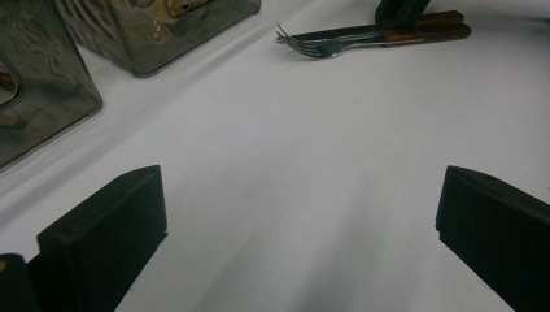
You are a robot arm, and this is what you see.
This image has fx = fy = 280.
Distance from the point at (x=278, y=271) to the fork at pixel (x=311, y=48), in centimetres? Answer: around 18.3 centimetres
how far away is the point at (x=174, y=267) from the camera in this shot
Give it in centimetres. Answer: around 12.5 centimetres
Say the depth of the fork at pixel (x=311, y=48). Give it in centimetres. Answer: around 23.8 centimetres
